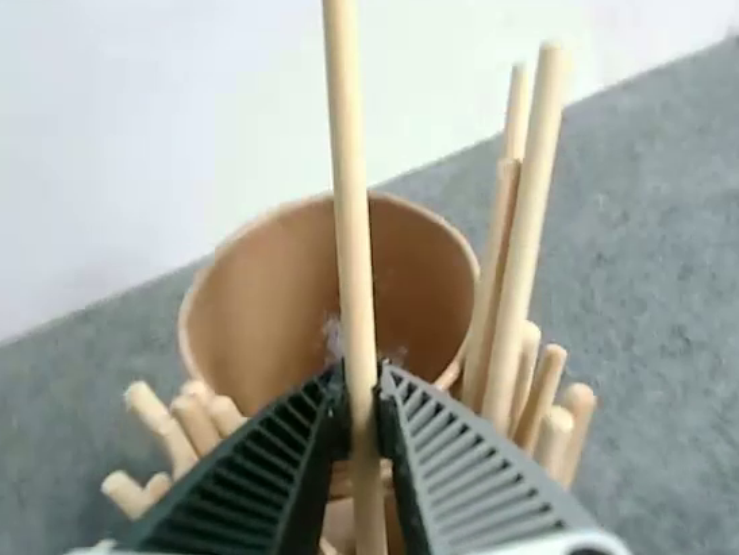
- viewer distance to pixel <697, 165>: 43.7 centimetres
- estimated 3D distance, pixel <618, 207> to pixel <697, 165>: 7.5 centimetres
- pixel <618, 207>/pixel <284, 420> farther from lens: pixel <618, 207>
